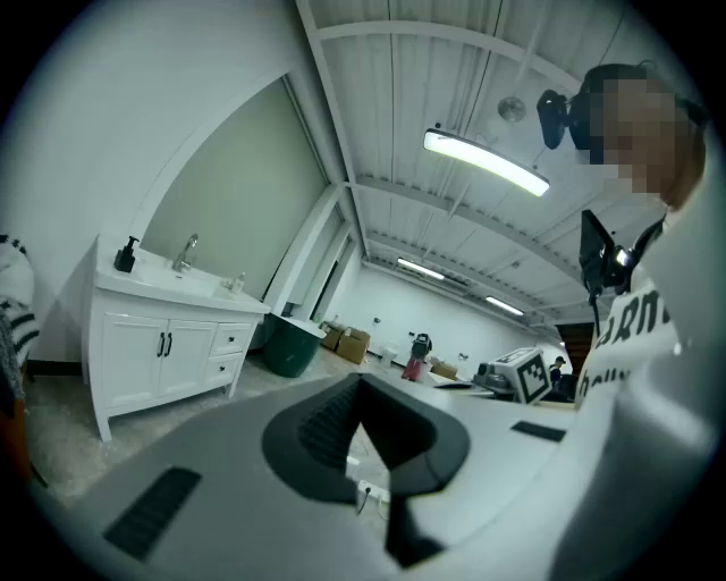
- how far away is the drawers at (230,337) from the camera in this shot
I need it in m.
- 0.899m, roughly.
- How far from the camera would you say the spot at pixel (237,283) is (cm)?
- 110.7cm from the camera.
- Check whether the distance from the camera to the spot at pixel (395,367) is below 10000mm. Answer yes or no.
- Yes.
